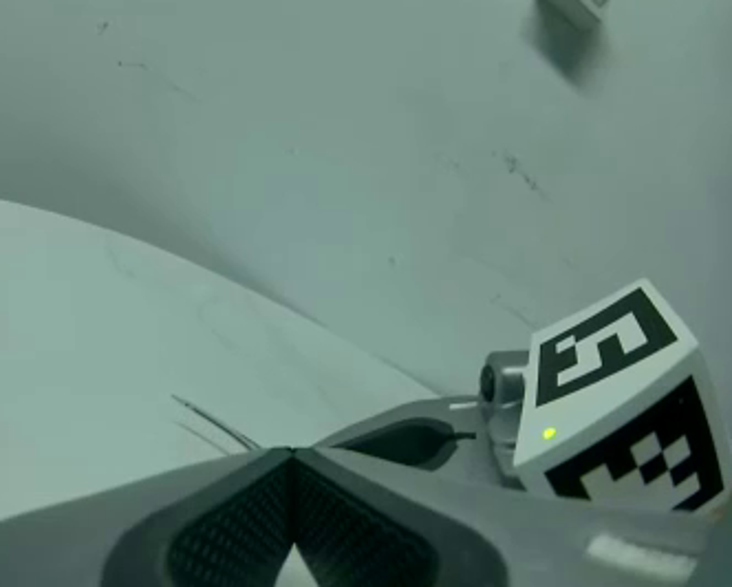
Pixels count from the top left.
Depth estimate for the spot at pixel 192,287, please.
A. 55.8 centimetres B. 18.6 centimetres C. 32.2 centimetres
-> C.
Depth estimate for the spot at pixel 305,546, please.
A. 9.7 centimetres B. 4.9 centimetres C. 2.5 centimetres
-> A.
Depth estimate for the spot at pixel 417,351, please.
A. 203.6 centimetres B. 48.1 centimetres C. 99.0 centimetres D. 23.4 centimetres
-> B.
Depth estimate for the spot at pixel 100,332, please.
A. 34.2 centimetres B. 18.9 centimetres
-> B.
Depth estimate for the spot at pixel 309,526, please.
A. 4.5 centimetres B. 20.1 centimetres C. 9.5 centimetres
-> C.
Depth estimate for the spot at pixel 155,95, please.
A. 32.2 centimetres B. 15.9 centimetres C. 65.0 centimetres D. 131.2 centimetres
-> A.
